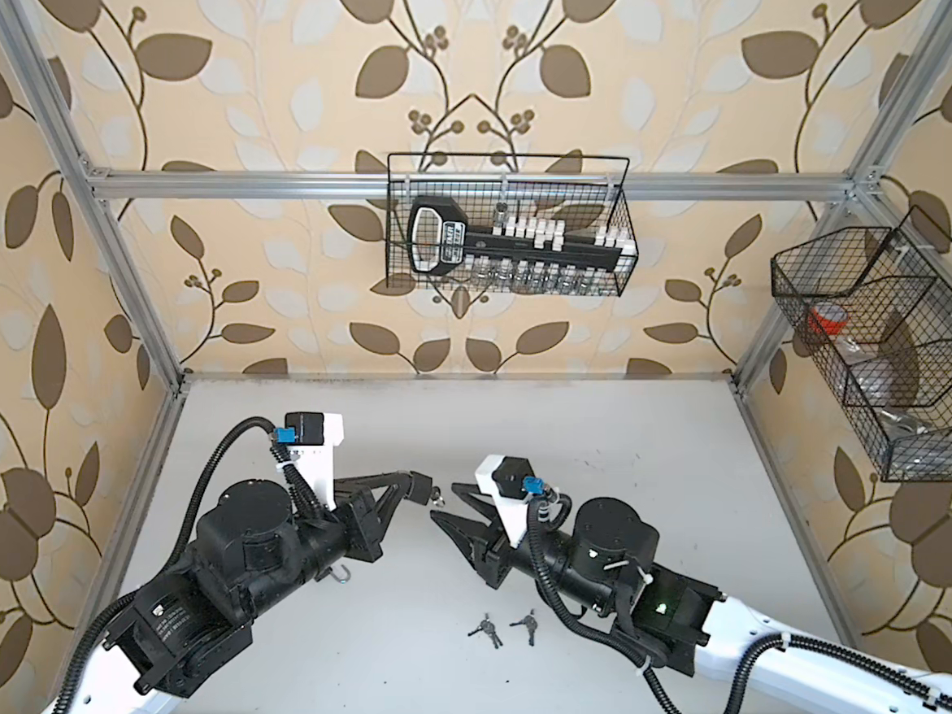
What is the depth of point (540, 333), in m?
1.183
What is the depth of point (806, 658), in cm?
47.7
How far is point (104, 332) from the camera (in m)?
1.041
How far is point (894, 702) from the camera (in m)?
0.437
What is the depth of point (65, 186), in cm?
92.6
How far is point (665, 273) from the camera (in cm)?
107.4
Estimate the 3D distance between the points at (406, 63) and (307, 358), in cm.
58.4
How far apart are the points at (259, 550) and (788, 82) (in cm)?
94.4
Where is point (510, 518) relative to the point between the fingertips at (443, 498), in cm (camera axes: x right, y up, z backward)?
6.6, -1.3, 6.3
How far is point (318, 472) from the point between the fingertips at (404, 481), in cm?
11.2
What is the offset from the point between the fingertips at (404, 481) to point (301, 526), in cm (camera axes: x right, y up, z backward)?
-8.6, -3.1, 11.3
